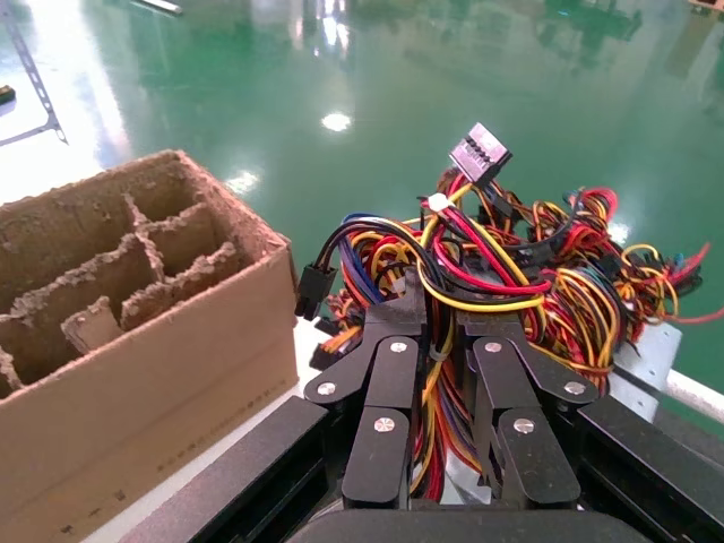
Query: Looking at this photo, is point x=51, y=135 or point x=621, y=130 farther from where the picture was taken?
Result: point x=621, y=130
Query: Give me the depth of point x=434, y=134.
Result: 2.90 m
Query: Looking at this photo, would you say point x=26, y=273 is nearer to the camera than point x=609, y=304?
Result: no
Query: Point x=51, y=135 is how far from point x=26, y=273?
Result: 1.43 m
